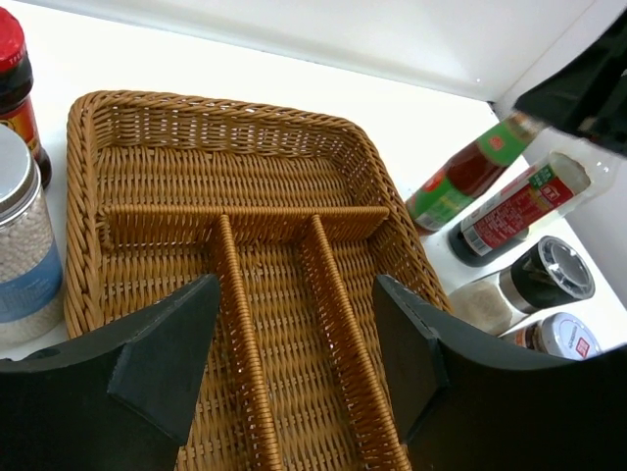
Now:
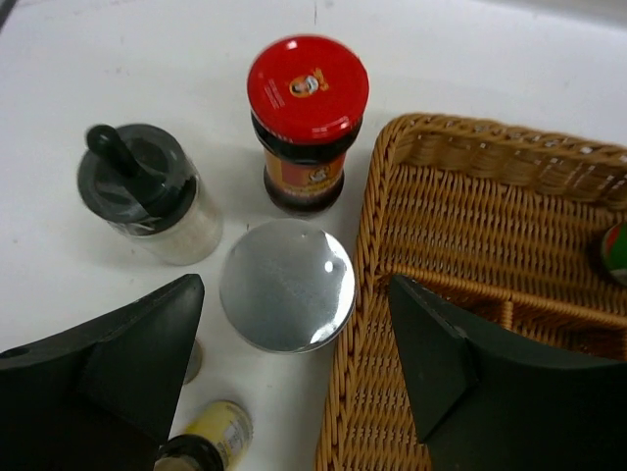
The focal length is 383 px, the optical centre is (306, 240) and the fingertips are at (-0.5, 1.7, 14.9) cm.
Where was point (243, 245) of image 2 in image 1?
out of view
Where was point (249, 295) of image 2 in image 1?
out of view
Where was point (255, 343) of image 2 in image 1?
out of view
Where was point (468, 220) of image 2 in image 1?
[187, 183]
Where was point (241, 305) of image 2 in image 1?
out of view
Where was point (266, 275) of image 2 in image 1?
out of view
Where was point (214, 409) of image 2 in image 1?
out of view
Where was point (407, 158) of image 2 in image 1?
[114, 140]
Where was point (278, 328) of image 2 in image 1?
out of view
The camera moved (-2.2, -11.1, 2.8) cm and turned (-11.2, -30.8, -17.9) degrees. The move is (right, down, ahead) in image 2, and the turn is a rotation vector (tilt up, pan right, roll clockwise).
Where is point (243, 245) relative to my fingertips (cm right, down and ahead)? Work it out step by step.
Match in image 1: out of view, so can't triangulate
Depth ~ 16.8 cm
Right of the camera = (x - centre x) * depth / focal length = (243 - 306) * 16.8 / 383 = -2.8 cm
Down from the camera = (y - centre y) * depth / focal length = (245 - 240) * 16.8 / 383 = 0.2 cm
Offset = (right, down, depth) - fingertips = (-2.8, 0.2, 16.8) - (-0.5, 1.7, 14.9) = (-2.3, -1.5, 1.9) cm
Would closing now pinch that exact spot? no
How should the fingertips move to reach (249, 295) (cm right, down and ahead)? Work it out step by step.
Match in image 1: out of view, so can't triangulate
Depth ~ 16.2 cm
Right of the camera = (x - centre x) * depth / focal length = (249 - 306) * 16.2 / 383 = -2.4 cm
Down from the camera = (y - centre y) * depth / focal length = (295 - 240) * 16.2 / 383 = 2.3 cm
Offset = (right, down, depth) - fingertips = (-2.4, 2.3, 16.2) - (-0.5, 1.7, 14.9) = (-1.9, 0.6, 1.3) cm
Would closing now pinch that exact spot? maybe
